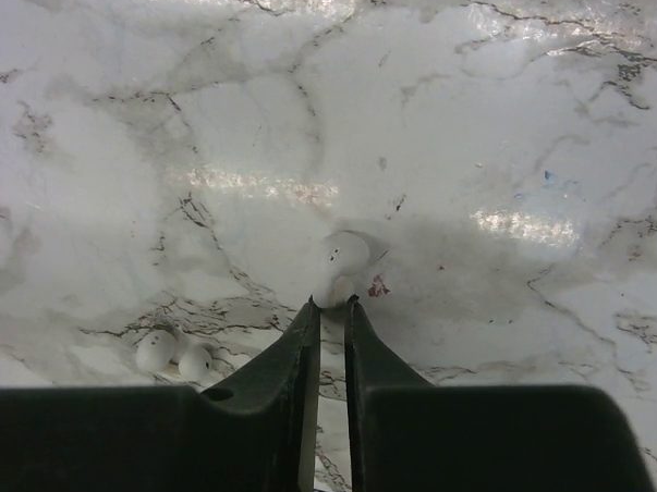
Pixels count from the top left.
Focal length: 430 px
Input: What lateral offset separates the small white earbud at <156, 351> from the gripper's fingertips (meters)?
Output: From here, 0.067 m to the left.
